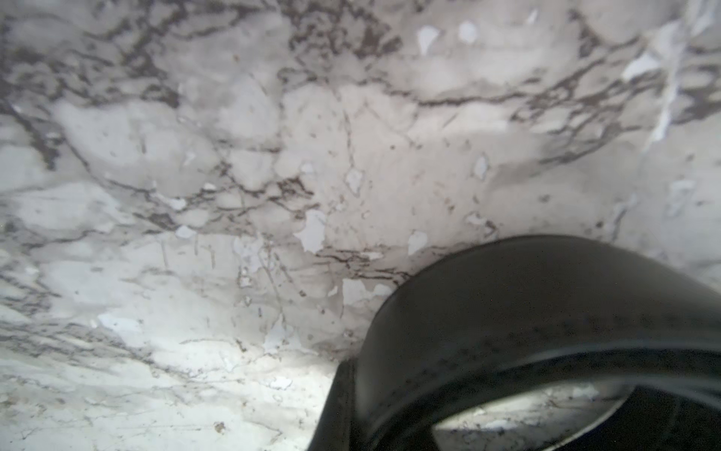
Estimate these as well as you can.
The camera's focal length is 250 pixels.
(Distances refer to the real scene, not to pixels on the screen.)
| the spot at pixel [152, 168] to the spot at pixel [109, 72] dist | 22 millimetres |
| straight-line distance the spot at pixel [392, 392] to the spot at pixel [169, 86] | 88 millimetres |
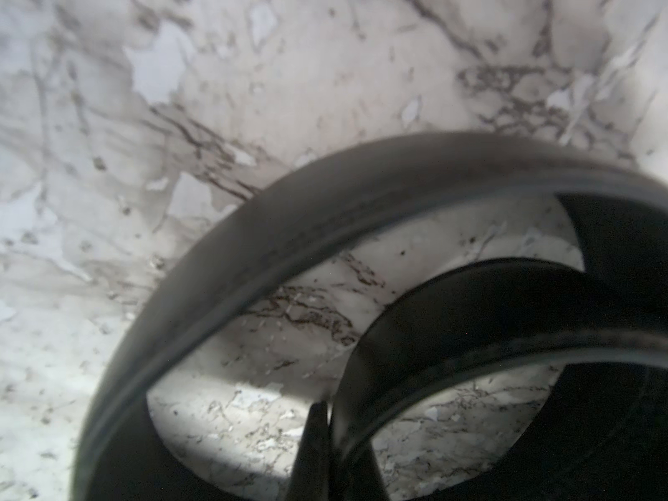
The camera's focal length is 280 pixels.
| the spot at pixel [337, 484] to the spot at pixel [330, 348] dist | 34 millimetres |
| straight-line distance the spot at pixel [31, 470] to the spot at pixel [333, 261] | 114 millimetres |
